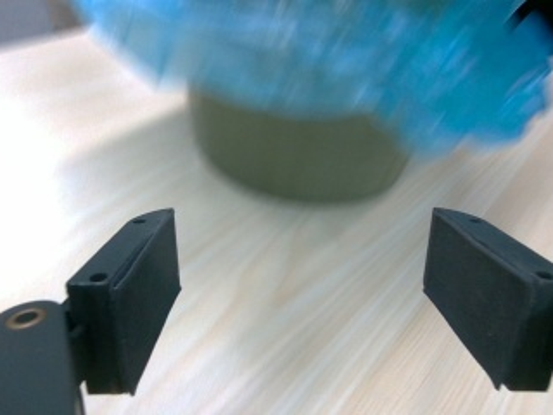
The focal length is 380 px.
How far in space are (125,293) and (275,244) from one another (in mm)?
131

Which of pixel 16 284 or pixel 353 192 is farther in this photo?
pixel 353 192

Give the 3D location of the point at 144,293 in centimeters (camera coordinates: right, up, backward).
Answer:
(-2.8, -1.8, -7.9)

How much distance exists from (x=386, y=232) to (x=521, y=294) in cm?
14.5

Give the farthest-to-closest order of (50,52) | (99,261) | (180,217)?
(50,52)
(180,217)
(99,261)

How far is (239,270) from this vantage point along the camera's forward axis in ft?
0.609

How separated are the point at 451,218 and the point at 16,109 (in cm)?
27.9

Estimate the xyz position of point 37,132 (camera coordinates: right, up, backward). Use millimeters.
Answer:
(-153, 48, -237)

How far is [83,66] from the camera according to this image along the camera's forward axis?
295 mm

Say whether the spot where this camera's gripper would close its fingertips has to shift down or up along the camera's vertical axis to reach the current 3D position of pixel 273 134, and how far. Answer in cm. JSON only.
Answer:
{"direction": "up", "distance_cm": 4.9}

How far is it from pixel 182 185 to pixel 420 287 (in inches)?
5.59

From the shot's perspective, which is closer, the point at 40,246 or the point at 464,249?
the point at 464,249

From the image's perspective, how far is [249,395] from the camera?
0.487 feet

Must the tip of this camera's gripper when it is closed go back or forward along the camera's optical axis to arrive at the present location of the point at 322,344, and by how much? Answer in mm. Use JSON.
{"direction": "forward", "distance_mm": 52}

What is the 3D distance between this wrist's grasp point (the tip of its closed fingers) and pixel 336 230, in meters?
0.099

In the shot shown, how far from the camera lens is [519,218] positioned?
0.231 meters

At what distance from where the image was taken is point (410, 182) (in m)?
0.242

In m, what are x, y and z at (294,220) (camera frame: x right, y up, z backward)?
(0.010, -0.007, -0.211)

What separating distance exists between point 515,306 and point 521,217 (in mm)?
195

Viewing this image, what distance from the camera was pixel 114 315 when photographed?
0.221 ft

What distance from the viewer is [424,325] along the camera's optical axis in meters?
0.176

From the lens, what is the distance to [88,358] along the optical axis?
6.9 cm

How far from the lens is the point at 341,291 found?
0.184 metres

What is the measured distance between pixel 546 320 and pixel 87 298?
0.272 feet

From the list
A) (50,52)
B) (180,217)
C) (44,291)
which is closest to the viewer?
(44,291)

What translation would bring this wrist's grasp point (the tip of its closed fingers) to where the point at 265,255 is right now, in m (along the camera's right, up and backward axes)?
(-0.015, -0.017, -0.080)

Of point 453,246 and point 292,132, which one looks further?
point 292,132
